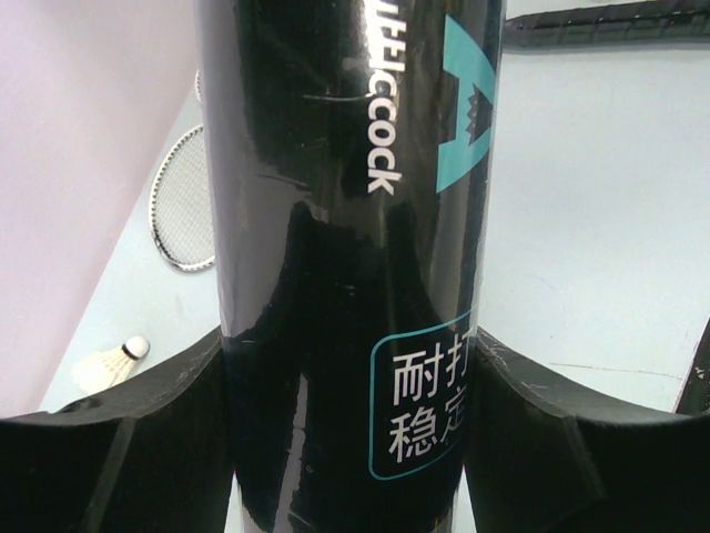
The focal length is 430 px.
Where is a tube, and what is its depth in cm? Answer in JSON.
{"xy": [348, 110], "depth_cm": 7.1}
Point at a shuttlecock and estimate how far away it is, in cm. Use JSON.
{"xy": [102, 371], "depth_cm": 51.7}
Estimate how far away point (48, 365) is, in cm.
65.3
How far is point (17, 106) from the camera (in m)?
0.535
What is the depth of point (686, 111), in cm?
30.5
